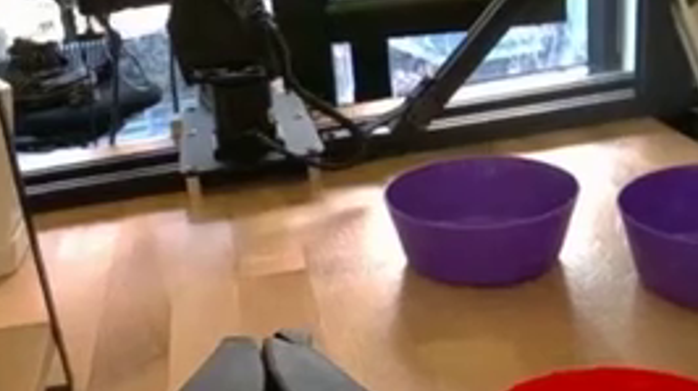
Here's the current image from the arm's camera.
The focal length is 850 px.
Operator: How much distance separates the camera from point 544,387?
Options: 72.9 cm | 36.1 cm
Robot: 36.1 cm
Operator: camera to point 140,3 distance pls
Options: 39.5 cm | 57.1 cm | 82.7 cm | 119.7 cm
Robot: 119.7 cm
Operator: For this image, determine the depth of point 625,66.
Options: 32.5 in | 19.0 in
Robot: 32.5 in
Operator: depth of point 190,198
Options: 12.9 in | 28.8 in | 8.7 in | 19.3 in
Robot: 28.8 in
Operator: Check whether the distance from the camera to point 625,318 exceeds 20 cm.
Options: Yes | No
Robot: Yes
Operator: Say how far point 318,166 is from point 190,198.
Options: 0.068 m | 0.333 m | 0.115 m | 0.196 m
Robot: 0.115 m
